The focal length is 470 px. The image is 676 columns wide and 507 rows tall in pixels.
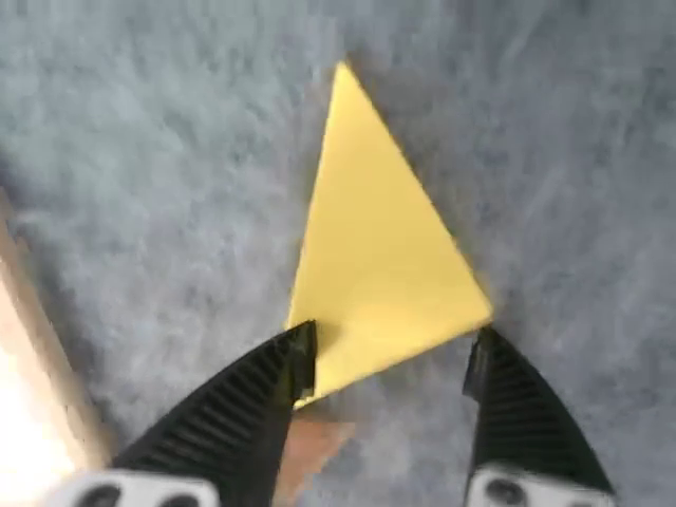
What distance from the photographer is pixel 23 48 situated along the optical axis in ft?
0.333

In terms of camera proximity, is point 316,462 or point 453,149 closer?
point 453,149

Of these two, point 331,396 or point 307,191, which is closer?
point 307,191

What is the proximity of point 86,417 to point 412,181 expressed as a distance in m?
0.112

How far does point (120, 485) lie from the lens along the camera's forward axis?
0.073 metres

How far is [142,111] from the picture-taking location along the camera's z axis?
0.348 feet

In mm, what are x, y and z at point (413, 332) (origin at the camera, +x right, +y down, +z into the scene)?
(16, 19, 118)

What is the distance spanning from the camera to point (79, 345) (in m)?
0.133

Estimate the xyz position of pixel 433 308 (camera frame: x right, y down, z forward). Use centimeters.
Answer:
(2.1, 1.3, 11.5)

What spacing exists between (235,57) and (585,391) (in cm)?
12.3

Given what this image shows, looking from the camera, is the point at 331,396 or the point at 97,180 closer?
the point at 97,180

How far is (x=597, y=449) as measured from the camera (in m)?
0.140

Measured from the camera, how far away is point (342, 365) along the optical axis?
123 millimetres

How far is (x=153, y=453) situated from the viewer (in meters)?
0.081

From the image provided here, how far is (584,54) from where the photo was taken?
3.86 inches

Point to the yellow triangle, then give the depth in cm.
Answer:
(380, 243), 11.0 cm

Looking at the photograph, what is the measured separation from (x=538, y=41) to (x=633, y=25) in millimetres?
19

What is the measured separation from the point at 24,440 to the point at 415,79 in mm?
153
